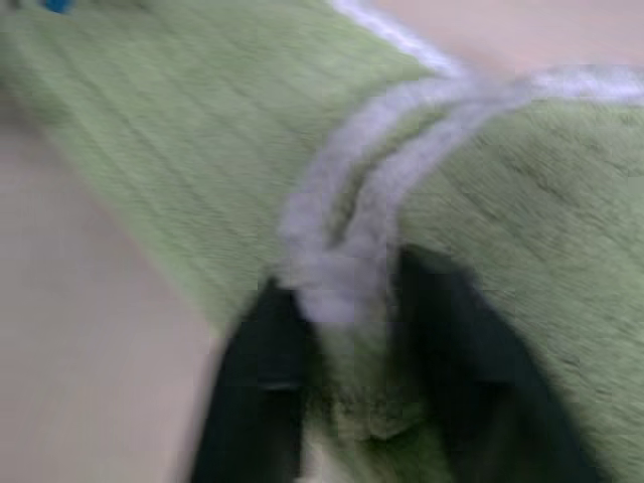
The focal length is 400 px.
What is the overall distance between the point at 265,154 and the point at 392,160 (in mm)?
39

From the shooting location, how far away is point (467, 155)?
0.332 feet

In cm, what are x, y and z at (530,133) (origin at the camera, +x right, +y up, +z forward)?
(5.6, 2.8, 10.3)

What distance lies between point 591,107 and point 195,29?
0.435ft

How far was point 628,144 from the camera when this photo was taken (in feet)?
0.331

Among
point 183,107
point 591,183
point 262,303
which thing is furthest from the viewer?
point 183,107

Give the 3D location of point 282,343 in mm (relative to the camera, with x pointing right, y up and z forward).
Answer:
(-6, -17, 66)

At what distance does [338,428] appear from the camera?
0.075 meters

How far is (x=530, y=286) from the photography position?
88mm

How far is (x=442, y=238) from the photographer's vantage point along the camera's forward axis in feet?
0.301

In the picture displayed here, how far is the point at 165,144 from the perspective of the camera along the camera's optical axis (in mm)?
125

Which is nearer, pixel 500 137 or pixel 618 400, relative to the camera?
pixel 618 400

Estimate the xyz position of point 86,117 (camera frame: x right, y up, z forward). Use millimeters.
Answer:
(-79, 42, 134)

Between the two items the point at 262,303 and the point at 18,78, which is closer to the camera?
the point at 262,303

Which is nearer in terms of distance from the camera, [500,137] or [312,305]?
[312,305]

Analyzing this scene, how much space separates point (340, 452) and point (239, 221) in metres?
0.062

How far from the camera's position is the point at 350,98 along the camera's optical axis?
0.407 ft

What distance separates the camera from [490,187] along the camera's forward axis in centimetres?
9.8

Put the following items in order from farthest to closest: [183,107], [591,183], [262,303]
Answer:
[183,107]
[591,183]
[262,303]

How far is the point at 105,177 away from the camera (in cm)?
12.5

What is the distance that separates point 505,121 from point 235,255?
0.079 m

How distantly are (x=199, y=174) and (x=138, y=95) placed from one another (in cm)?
4.3

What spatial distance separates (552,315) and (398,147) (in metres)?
0.054
